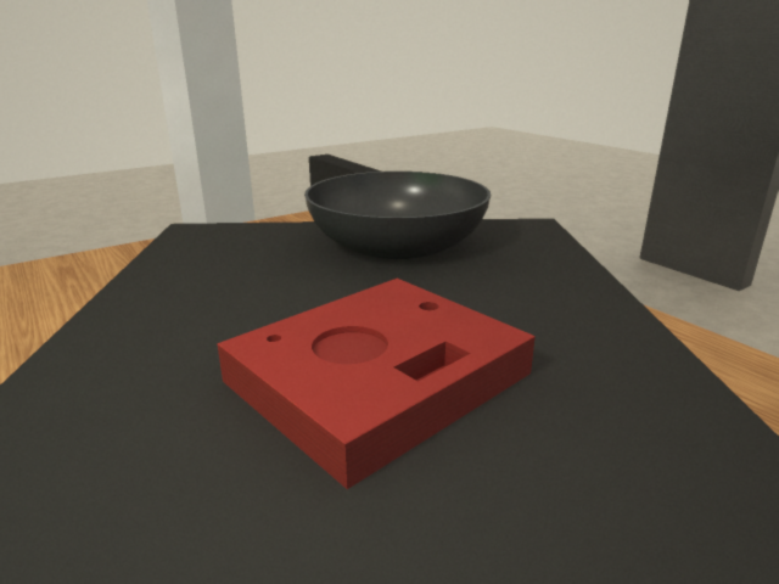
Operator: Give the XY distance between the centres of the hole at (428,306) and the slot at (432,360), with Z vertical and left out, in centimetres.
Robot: ~7 centimetres.
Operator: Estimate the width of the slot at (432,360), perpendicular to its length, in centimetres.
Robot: ~2 centimetres.
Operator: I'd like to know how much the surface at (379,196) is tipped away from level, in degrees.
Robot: ~57 deg.
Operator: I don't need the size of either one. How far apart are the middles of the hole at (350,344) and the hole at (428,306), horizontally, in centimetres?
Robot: ~7 centimetres.
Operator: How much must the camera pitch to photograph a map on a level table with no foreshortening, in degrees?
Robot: ~66 deg.
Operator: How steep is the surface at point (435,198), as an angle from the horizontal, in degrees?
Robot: ~57 deg.
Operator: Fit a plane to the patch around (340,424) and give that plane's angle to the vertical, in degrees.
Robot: ~90 deg.
